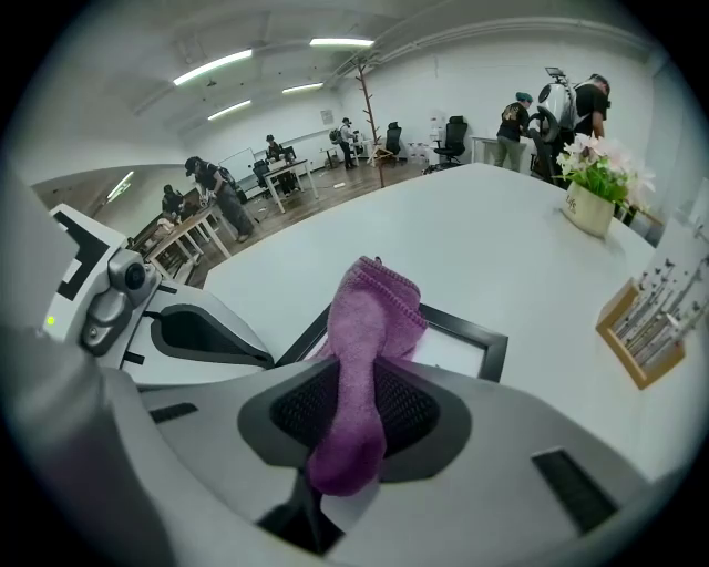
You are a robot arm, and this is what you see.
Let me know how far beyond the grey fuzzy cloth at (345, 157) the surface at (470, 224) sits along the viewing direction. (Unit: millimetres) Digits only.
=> Not in this picture
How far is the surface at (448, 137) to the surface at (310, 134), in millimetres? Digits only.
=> 4487
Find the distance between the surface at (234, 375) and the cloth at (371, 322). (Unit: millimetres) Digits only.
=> 102
